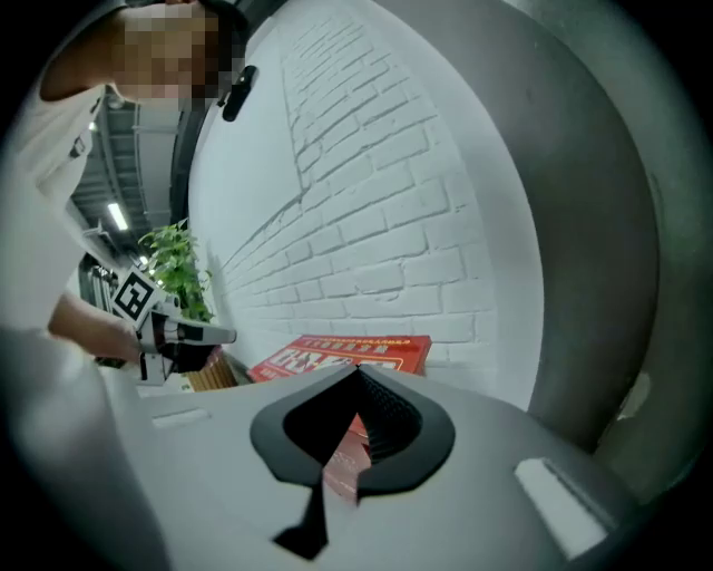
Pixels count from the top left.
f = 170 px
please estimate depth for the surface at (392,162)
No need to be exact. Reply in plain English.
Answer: It's 0.29 metres away.
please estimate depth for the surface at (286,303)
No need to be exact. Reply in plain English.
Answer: It's 0.60 metres away.
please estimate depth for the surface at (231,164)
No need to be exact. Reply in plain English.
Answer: It's 0.69 metres away.
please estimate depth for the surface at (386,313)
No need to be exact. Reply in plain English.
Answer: It's 0.37 metres away.
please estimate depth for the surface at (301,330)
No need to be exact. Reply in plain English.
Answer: It's 0.58 metres away.
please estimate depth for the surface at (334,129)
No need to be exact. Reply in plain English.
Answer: It's 0.34 metres away.
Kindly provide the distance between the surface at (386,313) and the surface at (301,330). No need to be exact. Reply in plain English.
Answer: It comes to 0.36 metres.
